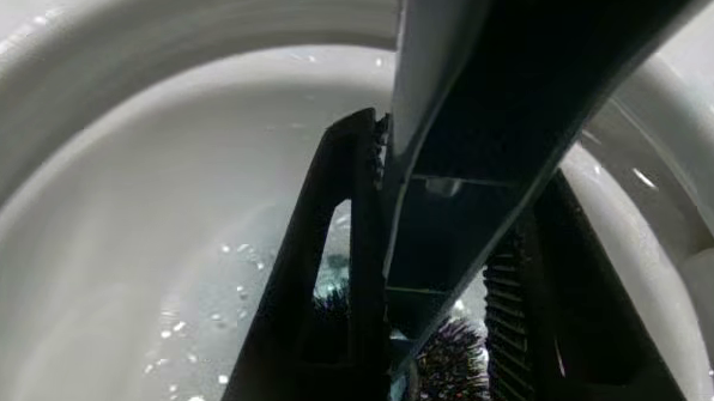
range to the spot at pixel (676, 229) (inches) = 11
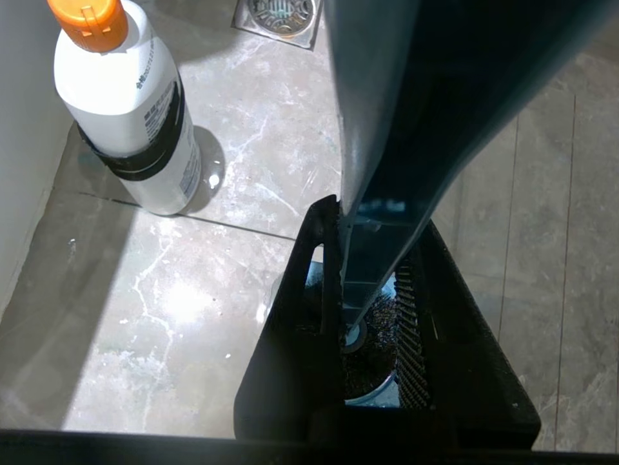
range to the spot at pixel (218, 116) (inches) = 19
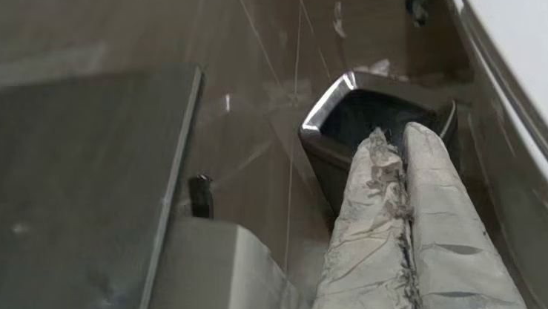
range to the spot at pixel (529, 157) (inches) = 18
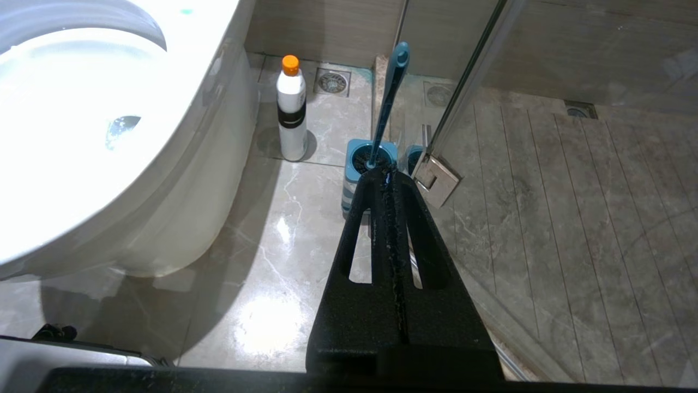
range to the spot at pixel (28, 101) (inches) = 21
